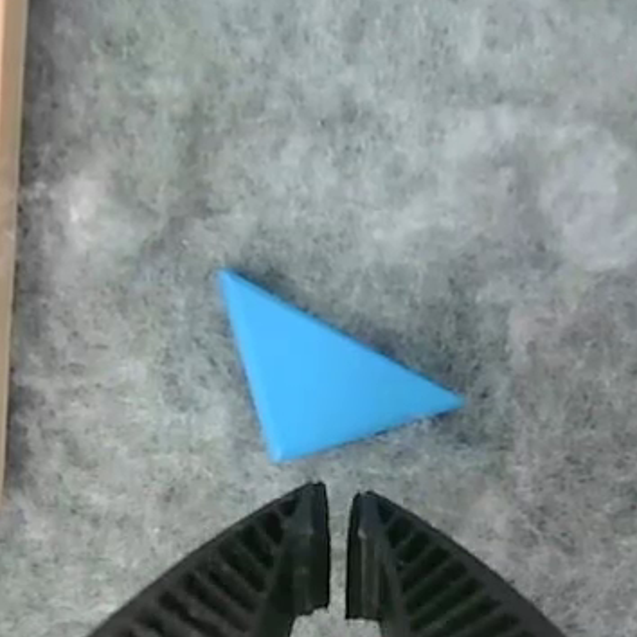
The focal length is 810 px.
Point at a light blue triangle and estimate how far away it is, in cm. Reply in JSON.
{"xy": [319, 389], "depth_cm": 13.7}
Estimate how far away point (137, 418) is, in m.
0.145
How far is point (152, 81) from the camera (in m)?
0.138
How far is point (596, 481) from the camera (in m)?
0.151
